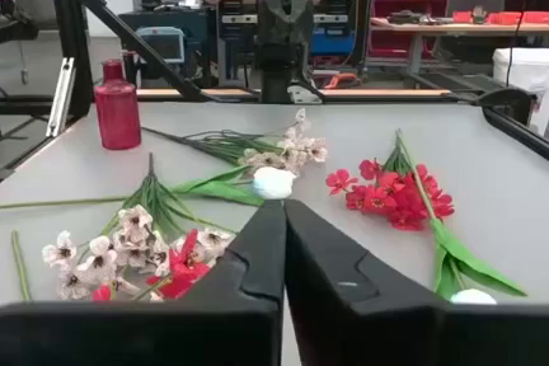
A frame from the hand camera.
(1) Would cropping away the right half of this picture keep the red vase in view?
Solution: yes
(2) Where should a highlight box go to cover the red vase, left or right?
Solution: left
